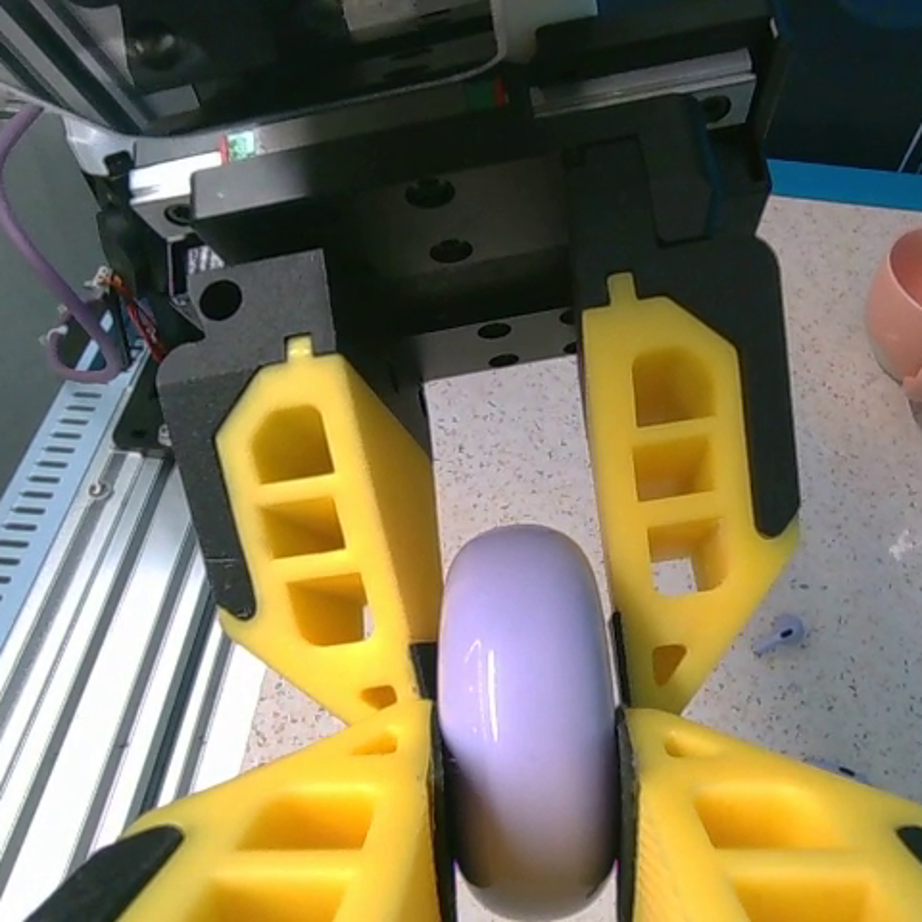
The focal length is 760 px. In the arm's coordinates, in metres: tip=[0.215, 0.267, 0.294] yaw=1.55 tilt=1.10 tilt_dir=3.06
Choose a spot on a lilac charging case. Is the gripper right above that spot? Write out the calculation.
Lilac charging case: pixel (525, 644)
Where the gripper would land: (534, 748)
Offset right in the picture: about -0.003 m
Offset up in the picture: about 0.007 m
Picture right, in the arm's axes = (cos(yaw), sin(yaw)) = (cos(1.55), sin(1.55)) = (0.021, 1.000)
Picture up, in the arm's axes = (-sin(yaw), cos(yaw)) = (-1.000, 0.021)
Move = offset right * picture right + offset up * picture up = -0.003 * (0.021, 1.000) + 0.007 * (-1.000, 0.021) = (-0.007, -0.003) m
Target = tip + move = (0.215, 0.267) + (-0.007, -0.003) = (0.208, 0.264) m
Distance to move = sqrt((-0.007)^2 + (-0.003)^2) = 0.008 m
Lined up (within 0.02 m)? 0.008 < 0.02, so yes
